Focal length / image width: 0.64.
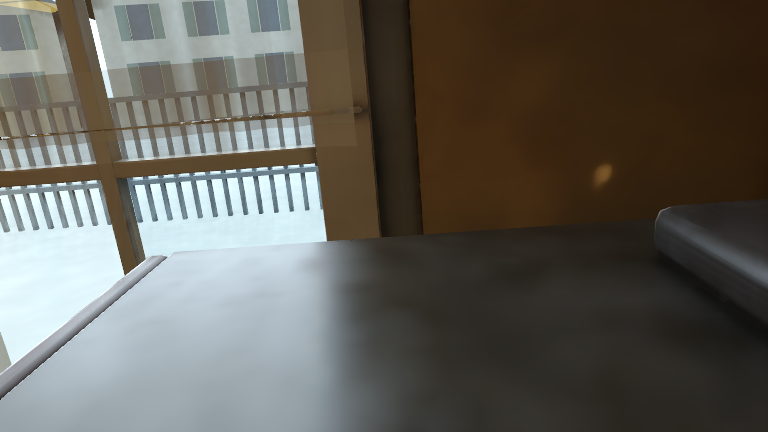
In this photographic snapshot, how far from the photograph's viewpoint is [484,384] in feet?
0.48

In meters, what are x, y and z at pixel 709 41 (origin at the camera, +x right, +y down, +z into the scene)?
(0.283, -0.152, 0.431)

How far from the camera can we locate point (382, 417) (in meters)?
0.14

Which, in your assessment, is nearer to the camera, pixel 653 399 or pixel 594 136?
pixel 653 399

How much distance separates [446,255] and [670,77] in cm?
33.1

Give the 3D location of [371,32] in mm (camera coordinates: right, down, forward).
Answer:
(-11, -168, 453)

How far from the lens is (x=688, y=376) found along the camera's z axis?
141mm

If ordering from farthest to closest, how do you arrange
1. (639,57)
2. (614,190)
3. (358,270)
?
(614,190)
(639,57)
(358,270)

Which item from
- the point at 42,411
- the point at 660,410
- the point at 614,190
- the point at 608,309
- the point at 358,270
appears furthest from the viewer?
the point at 614,190

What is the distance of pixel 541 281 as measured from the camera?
8.16 inches

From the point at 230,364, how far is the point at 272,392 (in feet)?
0.08

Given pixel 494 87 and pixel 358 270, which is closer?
pixel 358 270

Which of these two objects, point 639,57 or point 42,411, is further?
point 639,57

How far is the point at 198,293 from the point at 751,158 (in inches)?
19.46

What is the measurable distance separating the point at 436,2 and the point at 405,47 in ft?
0.16

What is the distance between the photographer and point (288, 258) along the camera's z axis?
10.12 inches

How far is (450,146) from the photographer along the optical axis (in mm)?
462

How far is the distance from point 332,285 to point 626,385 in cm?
12.3

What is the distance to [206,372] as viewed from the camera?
0.534 ft

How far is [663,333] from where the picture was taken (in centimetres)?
16.3

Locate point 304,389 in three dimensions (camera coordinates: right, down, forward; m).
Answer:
(-0.024, 0.052, 0.150)

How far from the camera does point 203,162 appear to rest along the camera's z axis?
18.27 inches

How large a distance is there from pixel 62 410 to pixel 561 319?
164 mm
